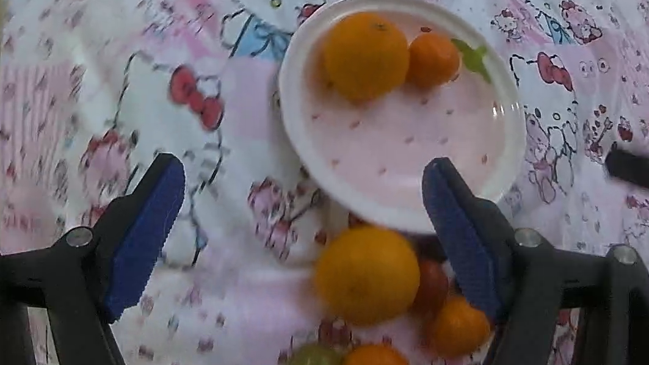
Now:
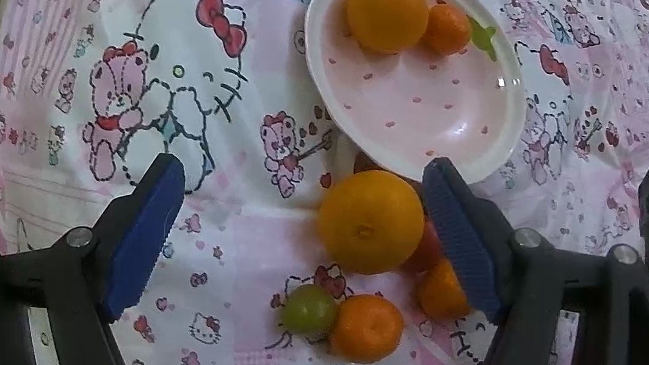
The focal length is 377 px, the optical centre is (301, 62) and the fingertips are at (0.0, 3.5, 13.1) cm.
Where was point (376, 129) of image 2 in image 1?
[367, 179]
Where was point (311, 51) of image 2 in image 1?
[289, 112]
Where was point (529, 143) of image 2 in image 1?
[534, 162]
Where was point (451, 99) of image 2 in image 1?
[446, 132]
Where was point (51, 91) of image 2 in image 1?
[48, 182]
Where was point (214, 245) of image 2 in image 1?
[217, 313]
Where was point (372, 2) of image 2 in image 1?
[347, 50]
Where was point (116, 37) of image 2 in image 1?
[98, 126]
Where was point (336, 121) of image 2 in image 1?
[320, 181]
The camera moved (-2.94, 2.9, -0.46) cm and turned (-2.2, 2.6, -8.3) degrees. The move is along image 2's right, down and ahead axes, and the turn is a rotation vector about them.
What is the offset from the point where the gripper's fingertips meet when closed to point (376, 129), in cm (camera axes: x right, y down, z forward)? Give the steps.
Same point in image 1: (367, 179)
Lens distortion: small
With the camera's turn undone = (367, 179) rotated by (2.2, -2.6, 8.3) degrees = (333, 170)
Disparity in x = 333 - 376 = -43 px
Pixels from centre = 333 - 301 = 32 px
Depth = (focal length * move right - pixels from centre * move ahead) / disparity = (377 * (-2.94) - 32 * (-0.46)) / (-43) = (-1108.38 - (-14.72)) / (-43) = -1093.66 / (-43) = 25.4 cm
Right of the camera = (x - centre x) * depth / focal length = (376 - 301) * 25.4 / 377 = 5.1 cm
Down from the camera = (y - centre y) * depth / focal length = (129 - 62) * 25.4 / 377 = 4.5 cm
Offset = (right, down, depth) - fingertips = (5.1, 4.5, 25.4) - (0.0, 3.5, 13.1) = (5.1, 1.0, 12.3) cm
Would closing now pinch that exact spot? no
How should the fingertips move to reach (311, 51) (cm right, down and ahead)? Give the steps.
Same point in image 1: (289, 112)
Lens distortion: small
With the camera's turn undone = (289, 112) rotated by (2.2, -2.6, 8.3) degrees = (266, 94)
Disparity in x = 266 - 311 = -45 px
Pixels from centre = 266 - 301 = -35 px
Depth = (focal length * move right - pixels from centre * move ahead) / disparity = (377 * (-2.94) - (-35) * (-0.46)) / (-45) = (-1108.38 - 16.1) / (-45) = -1124.48 / (-45) = 25.0 cm
Right of the camera = (x - centre x) * depth / focal length = (311 - 301) * 25.0 / 377 = 0.7 cm
Down from the camera = (y - centre y) * depth / focal length = (51 - 62) * 25.0 / 377 = -0.7 cm
Offset = (right, down, depth) - fingertips = (0.7, -0.7, 25.0) - (0.0, 3.5, 13.1) = (0.7, -4.2, 11.9) cm
Would closing now pinch that exact spot? no
